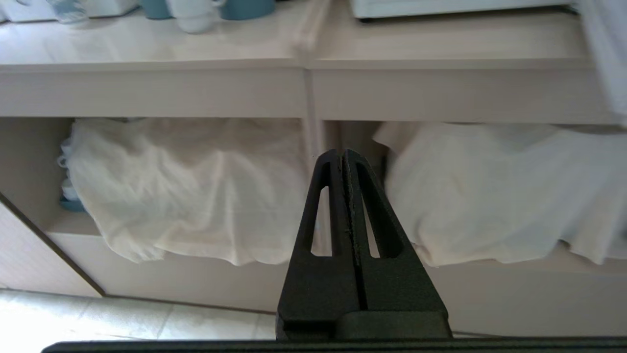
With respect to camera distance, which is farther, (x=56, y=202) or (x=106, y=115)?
(x=56, y=202)

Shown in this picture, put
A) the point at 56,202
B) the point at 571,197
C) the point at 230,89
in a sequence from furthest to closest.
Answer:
the point at 56,202 → the point at 571,197 → the point at 230,89

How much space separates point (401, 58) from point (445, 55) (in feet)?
0.191

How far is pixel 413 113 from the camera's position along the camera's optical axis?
49.3cm

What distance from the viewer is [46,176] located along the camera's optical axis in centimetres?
91.6

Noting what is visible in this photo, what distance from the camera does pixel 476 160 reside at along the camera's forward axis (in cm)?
64.8

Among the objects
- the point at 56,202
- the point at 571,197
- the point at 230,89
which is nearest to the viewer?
the point at 230,89

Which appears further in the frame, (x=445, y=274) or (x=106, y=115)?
(x=445, y=274)

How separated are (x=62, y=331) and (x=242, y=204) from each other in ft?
2.907

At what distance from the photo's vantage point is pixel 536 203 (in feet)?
2.202

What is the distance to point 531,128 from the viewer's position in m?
0.610

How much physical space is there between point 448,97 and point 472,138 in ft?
0.663

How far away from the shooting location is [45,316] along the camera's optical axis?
1156 mm

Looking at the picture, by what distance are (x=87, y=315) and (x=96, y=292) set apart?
0.330 feet

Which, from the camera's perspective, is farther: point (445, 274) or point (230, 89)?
point (445, 274)

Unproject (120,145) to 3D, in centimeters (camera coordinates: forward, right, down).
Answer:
(86.8, -52.8, -8.7)

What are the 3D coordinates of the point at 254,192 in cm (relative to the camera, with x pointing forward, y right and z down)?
(78.2, -14.5, 3.6)

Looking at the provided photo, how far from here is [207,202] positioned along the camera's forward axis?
0.813 m

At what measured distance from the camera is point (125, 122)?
91.8 centimetres

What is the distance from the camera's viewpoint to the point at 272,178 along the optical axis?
0.774 meters

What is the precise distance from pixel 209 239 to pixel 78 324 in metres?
0.726

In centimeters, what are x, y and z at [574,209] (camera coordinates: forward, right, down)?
(67.9, 55.8, 6.8)

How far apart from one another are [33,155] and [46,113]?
1.302 feet
